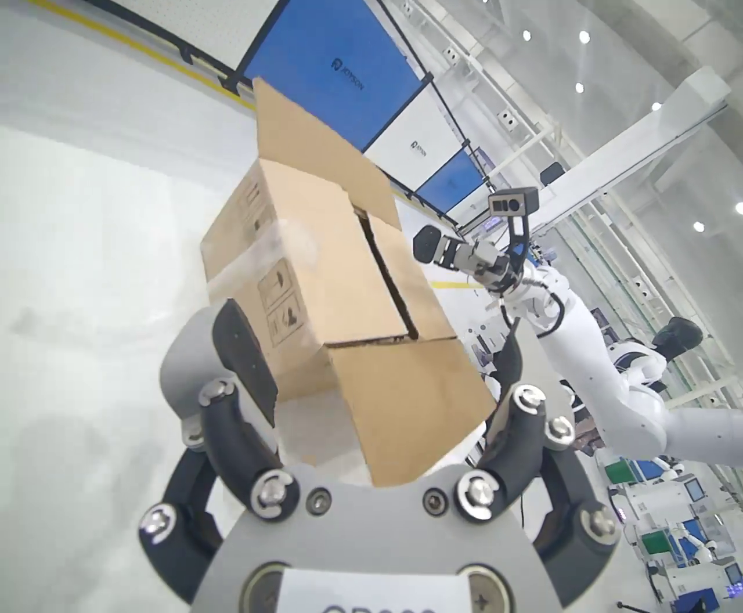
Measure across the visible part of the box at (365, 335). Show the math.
True size: about 35.9 cm
Endpoints: (250, 169), (446, 452)
Apparent size = sqrt((446 - 250)^2 + (452 - 169)^2) = 344 px
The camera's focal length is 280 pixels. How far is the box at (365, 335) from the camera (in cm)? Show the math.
Depth = focal length * true size / apparent size = 280 * 35.9 / 344 = 29.2 cm
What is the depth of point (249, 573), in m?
0.046
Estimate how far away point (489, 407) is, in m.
0.387
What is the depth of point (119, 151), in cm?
100.9
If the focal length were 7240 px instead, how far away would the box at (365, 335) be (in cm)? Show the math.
Depth = focal length * true size / apparent size = 7240 * 35.9 / 344 = 755.6 cm
